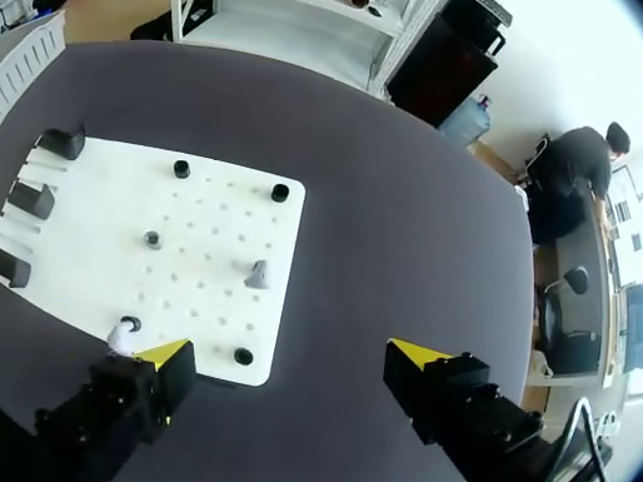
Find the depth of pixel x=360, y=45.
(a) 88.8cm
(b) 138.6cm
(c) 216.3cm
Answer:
b
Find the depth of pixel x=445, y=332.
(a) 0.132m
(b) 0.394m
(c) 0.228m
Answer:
c
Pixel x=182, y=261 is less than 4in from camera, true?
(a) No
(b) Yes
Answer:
a
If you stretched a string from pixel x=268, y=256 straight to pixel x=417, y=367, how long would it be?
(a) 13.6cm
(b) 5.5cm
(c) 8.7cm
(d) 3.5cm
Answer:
a
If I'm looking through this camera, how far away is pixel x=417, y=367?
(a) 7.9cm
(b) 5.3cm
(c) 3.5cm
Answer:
a
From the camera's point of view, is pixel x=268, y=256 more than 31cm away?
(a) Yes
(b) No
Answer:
b
